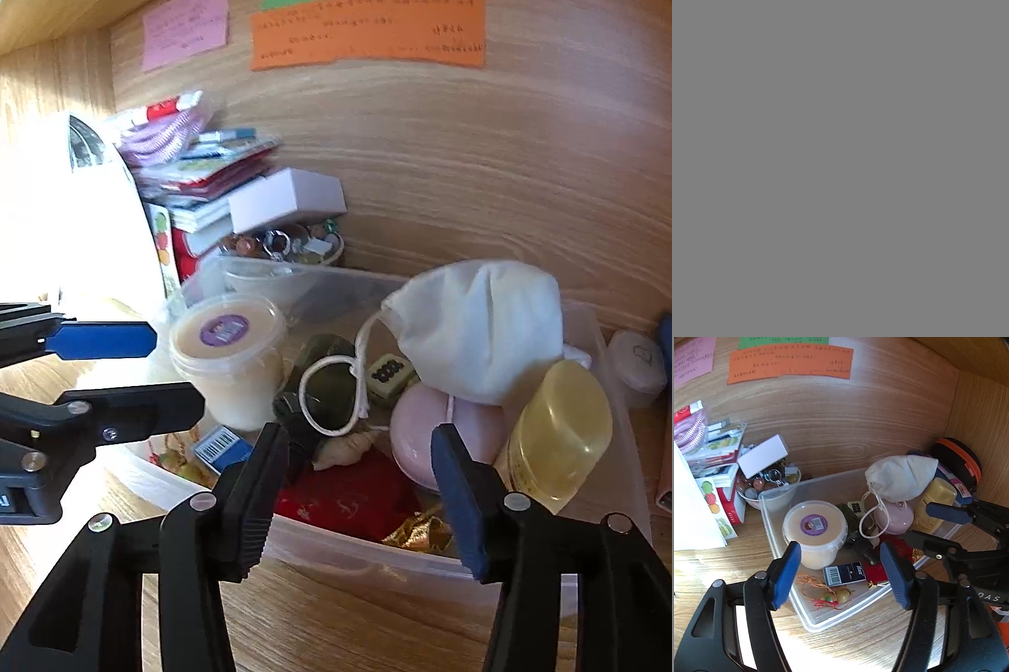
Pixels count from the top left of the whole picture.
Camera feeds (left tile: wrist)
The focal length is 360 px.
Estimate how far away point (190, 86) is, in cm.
25.9
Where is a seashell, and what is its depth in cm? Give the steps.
Location: (348, 450)
Opposite edges: (312, 461), (376, 441)
Apparent size = √((376 − 312)² + (461 − 441)²) = 67 px
Real size ≈ 3.4 cm
Distance = focal length × real size / apparent size = 360 × 3.4 / 67 = 18.3 cm
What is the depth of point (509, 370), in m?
0.115
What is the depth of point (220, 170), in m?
0.226
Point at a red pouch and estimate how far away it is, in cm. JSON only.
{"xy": [352, 495], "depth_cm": 15.3}
